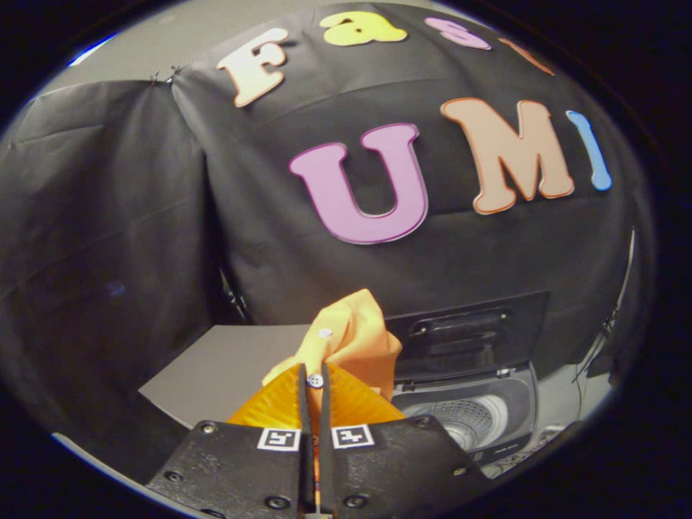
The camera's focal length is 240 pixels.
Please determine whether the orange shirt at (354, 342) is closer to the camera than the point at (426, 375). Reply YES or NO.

YES

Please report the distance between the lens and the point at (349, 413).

Along the camera's viewing axis, the point at (349, 413) is 8.0 cm out.

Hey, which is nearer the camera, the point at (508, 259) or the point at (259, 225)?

Looking at the point at (508, 259) and the point at (259, 225), what sits nearer the lens is the point at (508, 259).

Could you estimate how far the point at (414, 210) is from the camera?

The point at (414, 210) has a depth from the camera of 50.0 cm.

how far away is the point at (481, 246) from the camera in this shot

From the lens, the point at (481, 246) is about 49.5 cm away.

